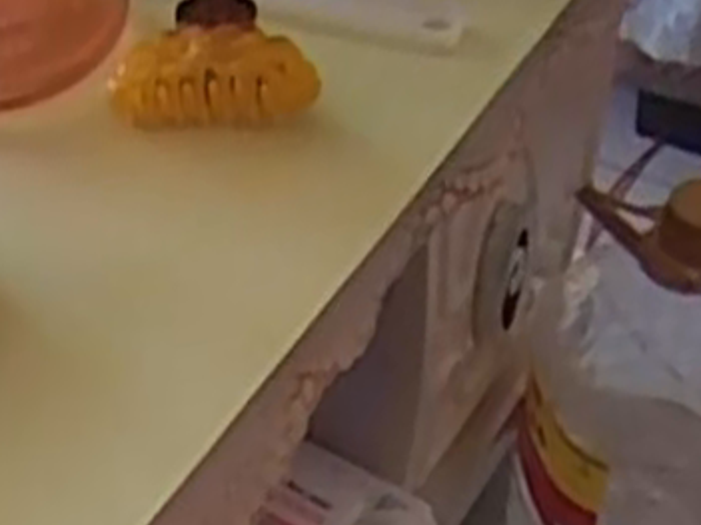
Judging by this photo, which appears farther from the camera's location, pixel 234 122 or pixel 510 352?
pixel 510 352

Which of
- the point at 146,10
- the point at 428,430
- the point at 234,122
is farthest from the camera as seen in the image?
the point at 428,430

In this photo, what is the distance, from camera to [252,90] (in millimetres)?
606

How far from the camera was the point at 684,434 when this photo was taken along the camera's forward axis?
92.7cm

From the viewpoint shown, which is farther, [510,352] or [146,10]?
[510,352]

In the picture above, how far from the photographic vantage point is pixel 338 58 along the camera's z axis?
0.63 m

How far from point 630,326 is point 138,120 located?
1.614 ft

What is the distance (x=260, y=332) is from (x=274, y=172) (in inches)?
3.32

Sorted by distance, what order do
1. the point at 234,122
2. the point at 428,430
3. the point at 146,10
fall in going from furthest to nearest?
the point at 428,430 → the point at 146,10 → the point at 234,122

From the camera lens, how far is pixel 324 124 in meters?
0.61

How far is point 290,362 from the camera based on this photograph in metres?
0.55

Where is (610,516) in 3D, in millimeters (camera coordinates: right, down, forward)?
(163, 161, 964)

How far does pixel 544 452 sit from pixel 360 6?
13.84 inches

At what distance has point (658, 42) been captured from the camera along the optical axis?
1260 mm

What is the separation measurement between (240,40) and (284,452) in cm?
17.0

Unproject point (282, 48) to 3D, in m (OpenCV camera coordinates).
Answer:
(-0.028, -0.087, 0.618)

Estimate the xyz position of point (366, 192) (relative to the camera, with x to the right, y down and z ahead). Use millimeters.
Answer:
(6, -27, 592)

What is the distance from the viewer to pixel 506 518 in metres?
1.06

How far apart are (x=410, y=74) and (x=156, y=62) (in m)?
0.11

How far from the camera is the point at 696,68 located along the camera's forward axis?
4.141ft

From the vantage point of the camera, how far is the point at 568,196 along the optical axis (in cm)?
97.4

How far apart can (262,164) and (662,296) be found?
33.9cm
